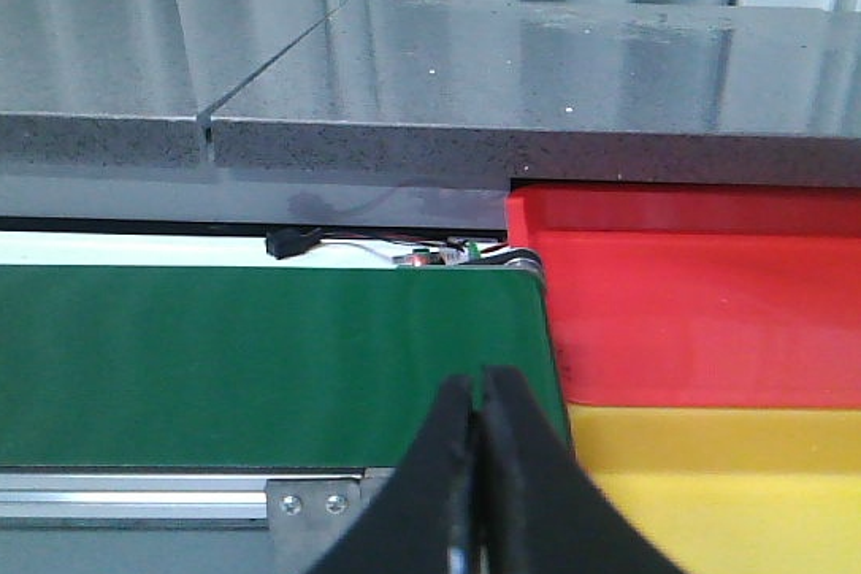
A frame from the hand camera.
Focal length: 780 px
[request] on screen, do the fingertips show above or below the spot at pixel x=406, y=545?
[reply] above
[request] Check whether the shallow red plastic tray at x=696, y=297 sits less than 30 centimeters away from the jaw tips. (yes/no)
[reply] no
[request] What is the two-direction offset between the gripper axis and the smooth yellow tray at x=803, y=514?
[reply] 14.4 centimeters to the right, 17.7 centimeters down
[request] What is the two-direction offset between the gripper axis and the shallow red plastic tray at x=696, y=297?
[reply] 14.4 centimeters to the right, 16.1 centimeters down
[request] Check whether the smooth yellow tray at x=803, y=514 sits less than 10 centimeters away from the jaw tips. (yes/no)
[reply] no
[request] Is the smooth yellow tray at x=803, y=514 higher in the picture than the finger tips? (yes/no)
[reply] no
